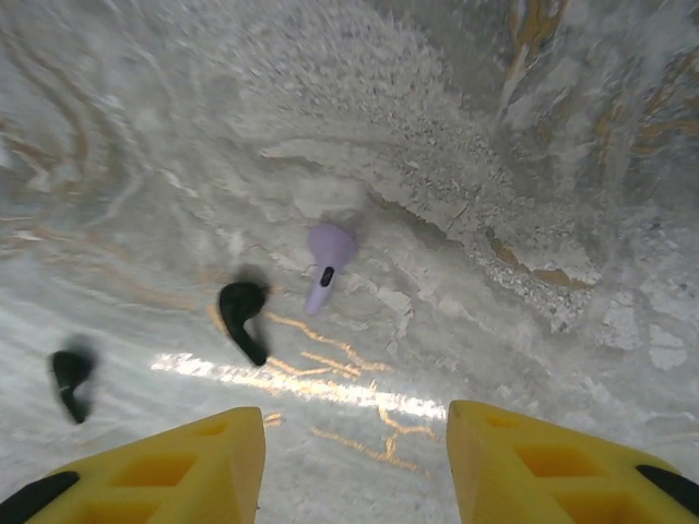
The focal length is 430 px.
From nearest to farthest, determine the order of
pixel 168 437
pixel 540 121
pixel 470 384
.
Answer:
pixel 168 437 → pixel 540 121 → pixel 470 384

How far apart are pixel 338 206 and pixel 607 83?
92 millimetres

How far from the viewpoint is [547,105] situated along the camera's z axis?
0.132 m

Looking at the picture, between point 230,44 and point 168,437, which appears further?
point 230,44

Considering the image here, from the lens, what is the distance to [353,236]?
0.148 metres

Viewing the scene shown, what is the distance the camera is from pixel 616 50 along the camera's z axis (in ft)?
0.414

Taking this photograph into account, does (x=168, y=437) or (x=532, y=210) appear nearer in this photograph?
(x=168, y=437)

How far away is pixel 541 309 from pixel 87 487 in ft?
0.439

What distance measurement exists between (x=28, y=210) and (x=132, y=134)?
2.11 inches

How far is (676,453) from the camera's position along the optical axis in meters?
0.149

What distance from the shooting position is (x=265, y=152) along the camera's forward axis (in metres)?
0.146

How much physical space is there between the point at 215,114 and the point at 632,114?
5.26 inches

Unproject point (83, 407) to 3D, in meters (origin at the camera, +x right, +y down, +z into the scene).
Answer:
(-0.112, 0.061, 0.176)

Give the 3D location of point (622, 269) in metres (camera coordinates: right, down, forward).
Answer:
(0.089, 0.002, 0.139)

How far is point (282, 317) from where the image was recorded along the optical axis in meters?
0.157

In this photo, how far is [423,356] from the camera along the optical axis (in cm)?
15.3

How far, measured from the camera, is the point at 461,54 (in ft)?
0.433

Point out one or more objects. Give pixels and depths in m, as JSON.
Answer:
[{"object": "black earbud", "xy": [243, 314], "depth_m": 0.149}, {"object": "lavender earbud", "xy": [326, 260], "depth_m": 0.144}]
